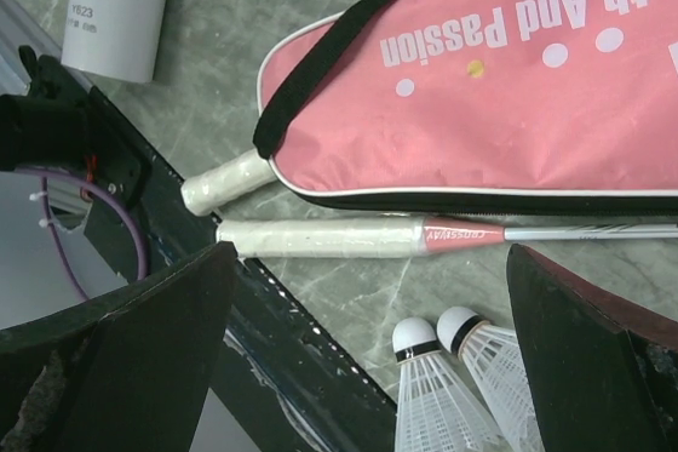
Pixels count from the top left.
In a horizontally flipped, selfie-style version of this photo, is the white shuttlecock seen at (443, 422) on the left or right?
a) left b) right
a) left
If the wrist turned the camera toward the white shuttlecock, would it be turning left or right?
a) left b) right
b) right
